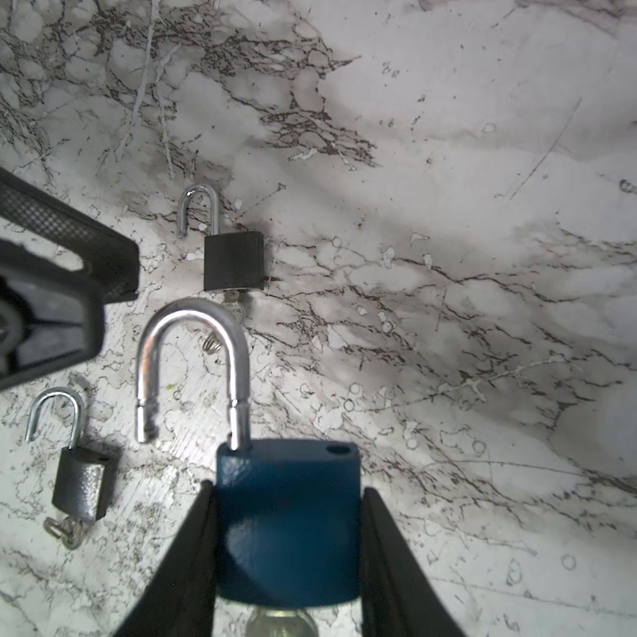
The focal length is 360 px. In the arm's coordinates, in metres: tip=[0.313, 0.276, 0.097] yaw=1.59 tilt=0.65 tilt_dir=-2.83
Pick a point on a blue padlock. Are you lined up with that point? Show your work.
Blue padlock: pixel (285, 513)
Going straight down, the gripper lands at: (291, 509)
Offset right in the picture ≈ 0.000 m
Offset up in the picture ≈ 0.003 m
Picture right, in the arm's axes = (cos(yaw), sin(yaw)) = (cos(1.59), sin(1.59)) = (-0.019, 1.000)
Picture up, in the arm's axes = (-sin(yaw), cos(yaw)) = (-1.000, -0.019)
Move = offset right × picture right + offset up × picture up = 0.000 × (-0.019, 1.000) + 0.003 × (-1.000, -0.019) = (-0.003, 0.000) m
Goal = tip + move = (0.313, 0.276) + (-0.003, 0.000) = (0.310, 0.276) m
Length of the move = √((-0.003)² + 0.000²) = 0.003 m
Lined up (within 0.02 m)? 0.003 < 0.02, so yes
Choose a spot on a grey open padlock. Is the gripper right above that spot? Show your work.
Grey open padlock: pixel (83, 484)
Going straight down, the gripper lands at: (291, 509)
Offset right in the picture ≈ -0.129 m
Offset up in the picture ≈ -0.023 m (measured parallel to the ground, though from here the point appears above the landing spot)
Picture right, in the arm's axes = (cos(yaw), sin(yaw)) = (cos(1.59), sin(1.59)) = (-0.019, 1.000)
Picture up, in the arm's axes = (-sin(yaw), cos(yaw)) = (-1.000, -0.019)
Move = offset right × picture right + offset up × picture up = -0.129 × (-0.019, 1.000) + (-0.023) × (-1.000, -0.019) = (0.025, -0.129) m
Goal = tip + move = (0.313, 0.276) + (0.025, -0.129) = (0.338, 0.147) m
Length of the move = √(0.025² + (-0.129)²) = 0.131 m
Lined up (within 0.02 m)? 0.131 ≥ 0.02, so no
